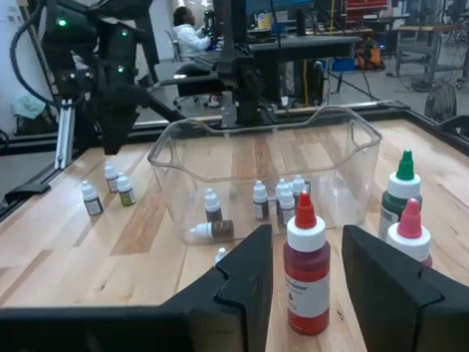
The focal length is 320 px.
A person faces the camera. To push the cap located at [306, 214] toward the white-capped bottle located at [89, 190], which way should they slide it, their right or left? Right.
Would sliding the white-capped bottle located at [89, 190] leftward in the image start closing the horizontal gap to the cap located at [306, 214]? No.
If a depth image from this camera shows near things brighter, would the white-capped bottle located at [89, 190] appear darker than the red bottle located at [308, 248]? Yes.
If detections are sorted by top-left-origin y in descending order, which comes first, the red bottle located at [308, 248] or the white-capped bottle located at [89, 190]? The red bottle.
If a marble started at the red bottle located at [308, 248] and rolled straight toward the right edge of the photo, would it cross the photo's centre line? No.
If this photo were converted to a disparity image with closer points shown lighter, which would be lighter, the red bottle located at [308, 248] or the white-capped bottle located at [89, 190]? The red bottle.
